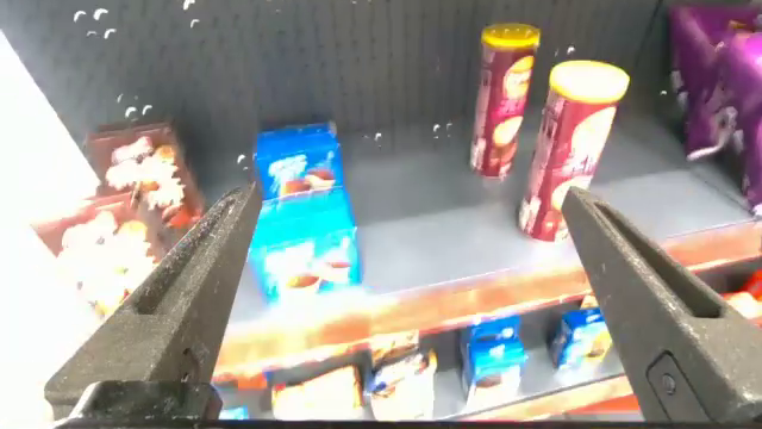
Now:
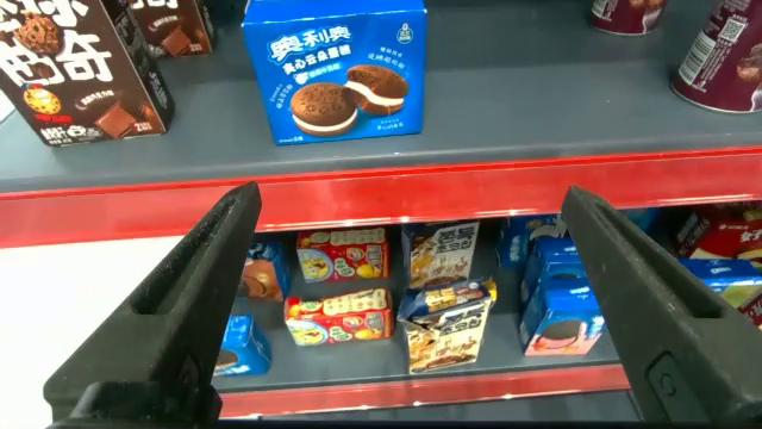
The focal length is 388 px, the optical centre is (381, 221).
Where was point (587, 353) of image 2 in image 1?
[515, 394]
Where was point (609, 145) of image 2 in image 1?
[477, 278]
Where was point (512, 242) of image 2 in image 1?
hidden
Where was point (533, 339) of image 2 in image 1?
[471, 389]
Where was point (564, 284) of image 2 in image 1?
[487, 345]
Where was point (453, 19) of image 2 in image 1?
[377, 168]
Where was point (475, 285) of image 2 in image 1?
[420, 357]
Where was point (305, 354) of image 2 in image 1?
out of view
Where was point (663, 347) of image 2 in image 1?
on the gripper
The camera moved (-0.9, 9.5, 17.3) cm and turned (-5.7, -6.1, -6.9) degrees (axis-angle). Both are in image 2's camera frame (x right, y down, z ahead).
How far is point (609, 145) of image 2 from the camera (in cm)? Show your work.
Match in image 1: (477, 278)
Lens distortion: small
Corrected for the turn = (477, 278) rotated by (5.7, 6.1, 6.9) degrees = (515, 254)
Shift in y = 254 - 145 = 109 px
Pixels from centre = 254 - 221 = 33 px
Depth = (focal length * move down - pixels from centre * move ahead) / shift = (388 * 9.5 - 33 * 17.3) / 109 = (3686 - 570.9) / 109 = 3115.1 / 109 = 28.6 cm
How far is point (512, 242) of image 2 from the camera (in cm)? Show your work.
Match in image 1: hidden, so can't triangulate
Estimated depth: about 65.0 cm
